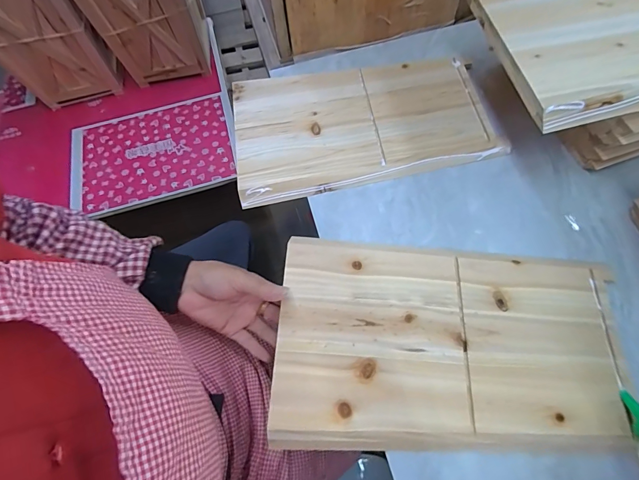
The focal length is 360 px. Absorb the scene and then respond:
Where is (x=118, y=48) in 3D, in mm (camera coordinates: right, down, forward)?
(-504, -481, 897)

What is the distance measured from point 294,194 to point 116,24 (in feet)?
2.35

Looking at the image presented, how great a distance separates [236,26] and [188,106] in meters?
0.83

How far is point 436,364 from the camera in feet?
1.23

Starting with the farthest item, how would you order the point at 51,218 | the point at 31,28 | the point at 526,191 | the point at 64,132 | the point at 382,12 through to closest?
the point at 64,132 > the point at 31,28 > the point at 382,12 > the point at 526,191 > the point at 51,218

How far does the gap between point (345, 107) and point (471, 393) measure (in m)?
0.41

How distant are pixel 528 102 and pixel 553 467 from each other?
37.2 cm

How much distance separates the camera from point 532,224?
0.46 meters

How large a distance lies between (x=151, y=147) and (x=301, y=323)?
734mm

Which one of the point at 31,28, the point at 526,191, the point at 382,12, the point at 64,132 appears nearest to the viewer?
the point at 526,191

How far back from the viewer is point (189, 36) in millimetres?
889

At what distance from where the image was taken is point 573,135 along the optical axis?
466 mm

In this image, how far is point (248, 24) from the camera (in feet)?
5.14

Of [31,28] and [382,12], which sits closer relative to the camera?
[382,12]

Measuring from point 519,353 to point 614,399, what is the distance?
90 millimetres

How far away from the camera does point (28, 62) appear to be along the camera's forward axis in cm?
85.8

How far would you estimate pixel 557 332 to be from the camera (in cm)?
38.0

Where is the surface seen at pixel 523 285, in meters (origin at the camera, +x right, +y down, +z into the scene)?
(0.231, 0.051, 0.404)

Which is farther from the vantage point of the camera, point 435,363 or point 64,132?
point 64,132

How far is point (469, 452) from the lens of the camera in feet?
1.16

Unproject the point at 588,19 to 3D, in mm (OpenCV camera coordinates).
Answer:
(315, -257, 418)

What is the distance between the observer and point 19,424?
0.17 meters

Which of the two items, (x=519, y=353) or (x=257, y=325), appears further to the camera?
(x=257, y=325)
